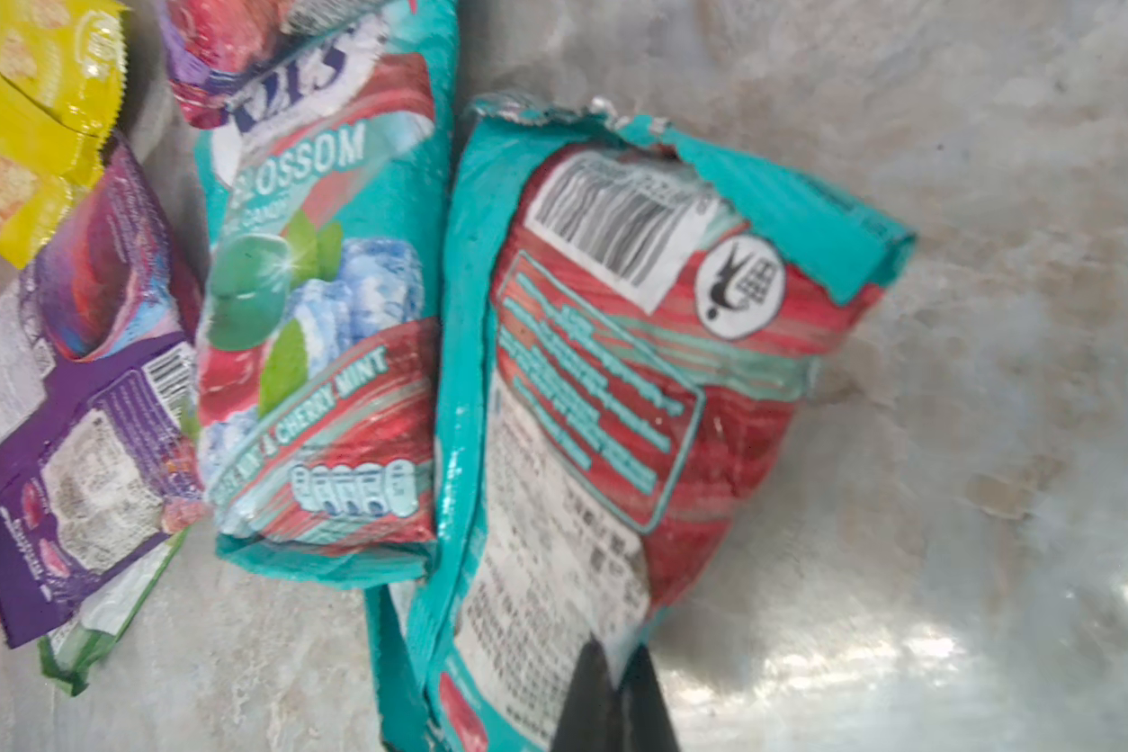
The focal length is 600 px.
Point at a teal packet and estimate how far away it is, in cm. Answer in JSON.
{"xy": [324, 167], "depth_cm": 15.7}
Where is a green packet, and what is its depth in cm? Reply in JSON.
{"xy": [84, 640], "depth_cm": 26.8}
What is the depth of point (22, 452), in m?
0.246
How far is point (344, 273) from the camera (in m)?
0.147
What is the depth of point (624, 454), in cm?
8.8
